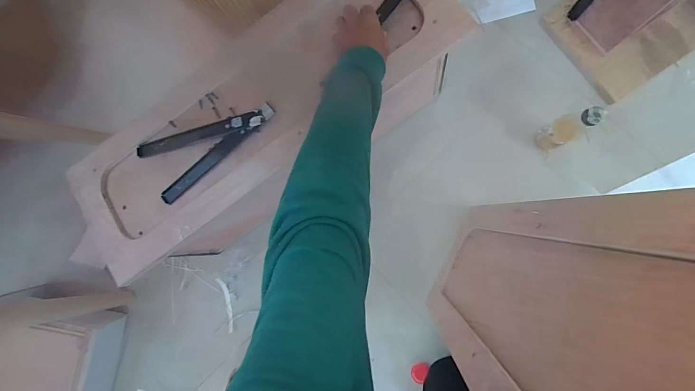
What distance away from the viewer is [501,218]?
554mm

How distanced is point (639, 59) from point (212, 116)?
86.4 centimetres

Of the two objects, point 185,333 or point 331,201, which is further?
point 185,333

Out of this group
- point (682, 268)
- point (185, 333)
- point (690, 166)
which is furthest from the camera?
point (185, 333)

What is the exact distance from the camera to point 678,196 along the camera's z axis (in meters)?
0.237

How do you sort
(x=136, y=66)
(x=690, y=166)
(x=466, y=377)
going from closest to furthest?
(x=466, y=377) → (x=690, y=166) → (x=136, y=66)

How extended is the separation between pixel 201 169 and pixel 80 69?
2.939 ft

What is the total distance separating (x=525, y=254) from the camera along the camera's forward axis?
0.439 meters

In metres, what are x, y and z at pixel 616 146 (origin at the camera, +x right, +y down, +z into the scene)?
(0.574, -0.104, 0.731)

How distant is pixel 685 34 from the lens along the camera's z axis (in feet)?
2.303

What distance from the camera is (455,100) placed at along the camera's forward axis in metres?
0.828

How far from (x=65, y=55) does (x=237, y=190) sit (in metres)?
0.955

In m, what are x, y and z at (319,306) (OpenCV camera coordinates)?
(-0.019, 0.076, 0.235)

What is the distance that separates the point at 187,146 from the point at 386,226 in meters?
0.470

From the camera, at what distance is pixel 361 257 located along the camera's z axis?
307 millimetres

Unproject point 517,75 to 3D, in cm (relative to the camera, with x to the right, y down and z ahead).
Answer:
(38.7, -27.3, 77.9)

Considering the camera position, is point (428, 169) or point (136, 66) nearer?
point (428, 169)

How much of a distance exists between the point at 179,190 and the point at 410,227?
0.516m

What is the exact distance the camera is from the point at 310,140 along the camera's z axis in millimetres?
363

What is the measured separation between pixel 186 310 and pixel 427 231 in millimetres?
643

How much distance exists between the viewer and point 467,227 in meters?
0.733

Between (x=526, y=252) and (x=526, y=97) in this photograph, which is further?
(x=526, y=97)

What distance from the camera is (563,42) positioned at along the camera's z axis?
74.6 cm
